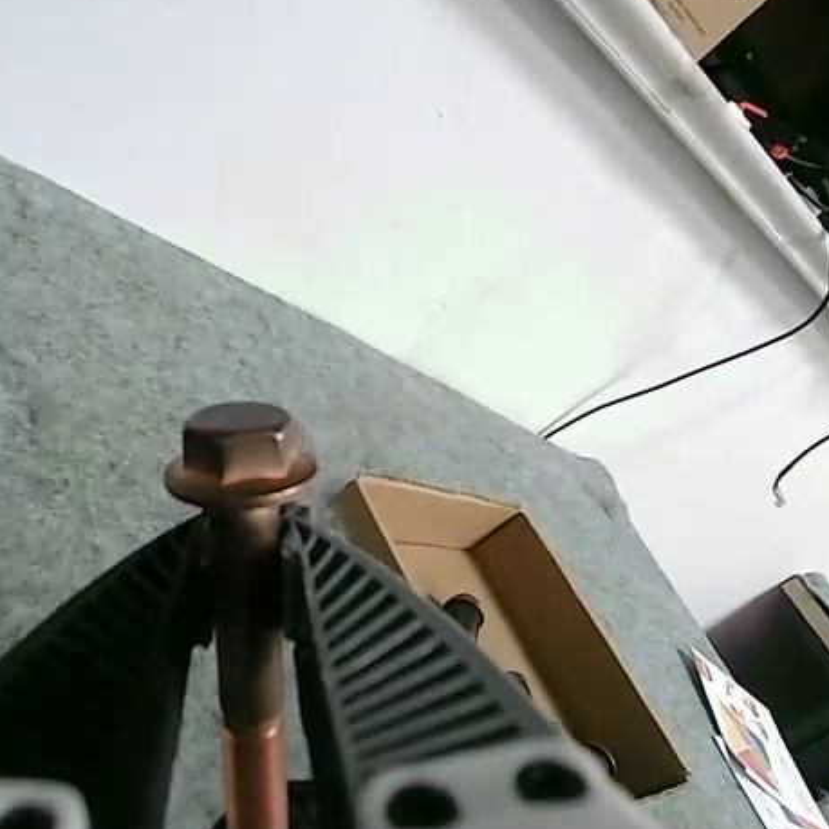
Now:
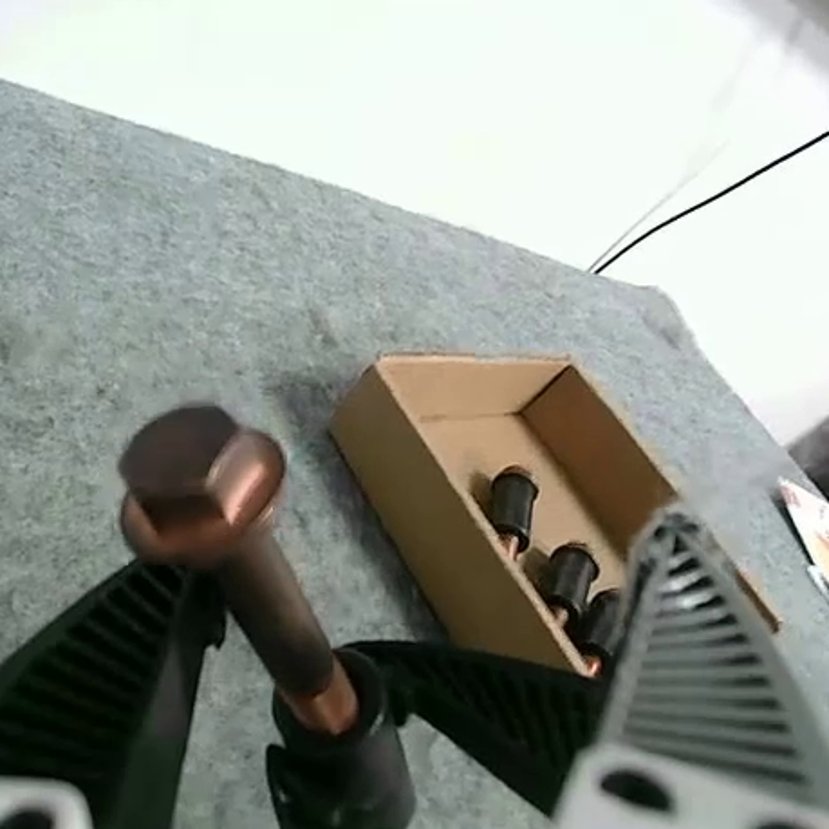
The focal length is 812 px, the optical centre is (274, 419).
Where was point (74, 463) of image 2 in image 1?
[84, 524]
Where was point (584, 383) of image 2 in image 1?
[531, 529]
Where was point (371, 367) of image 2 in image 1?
[352, 482]
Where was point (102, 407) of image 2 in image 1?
[111, 479]
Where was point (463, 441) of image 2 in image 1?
[420, 566]
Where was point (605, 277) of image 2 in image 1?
[552, 443]
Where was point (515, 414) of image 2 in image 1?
[468, 550]
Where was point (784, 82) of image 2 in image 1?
[721, 298]
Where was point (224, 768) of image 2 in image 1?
[188, 822]
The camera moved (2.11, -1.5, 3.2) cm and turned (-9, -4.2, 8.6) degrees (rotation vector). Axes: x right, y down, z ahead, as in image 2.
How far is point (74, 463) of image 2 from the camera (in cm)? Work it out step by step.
Match in image 1: (84, 524)
Lens distortion: small
With the camera's turn undone = (84, 524) rotated by (9, 4.2, -8.6) degrees = (155, 418)
Shift in x = 155 - 74 = 81 px
Pixels from centre = 155 - 274 = -119 px
Depth = (focal length * move right - pixels from centre * move ahead) / shift = (812 * 2.11 - (-119) * 3.2) / 81 = (1713.32 - (-380.8)) / 81 = 2094.12 / 81 = 25.9 cm
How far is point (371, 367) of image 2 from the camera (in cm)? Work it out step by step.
Match in image 1: (352, 482)
Lens distortion: small
With the camera's turn undone = (352, 482) rotated by (9, 4.2, -8.6) degrees = (412, 338)
Shift in x = 412 - 371 = 41 px
Pixels from centre = 412 - 274 = 138 px
Depth = (focal length * move right - pixels from centre * move ahead) / shift = (812 * 2.11 - 138 * 3.2) / 41 = (1713.32 - 441.6) / 41 = 1271.72 / 41 = 31.0 cm
